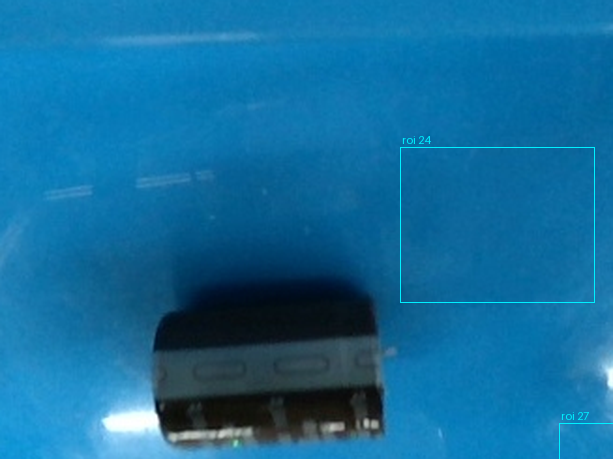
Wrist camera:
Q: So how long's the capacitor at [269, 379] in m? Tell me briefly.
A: 0.044 metres end to end.
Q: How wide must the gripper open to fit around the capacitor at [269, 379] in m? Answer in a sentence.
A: I'd estimate 0.027 metres.
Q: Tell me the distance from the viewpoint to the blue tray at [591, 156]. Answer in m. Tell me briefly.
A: About 0.138 metres from the camera.
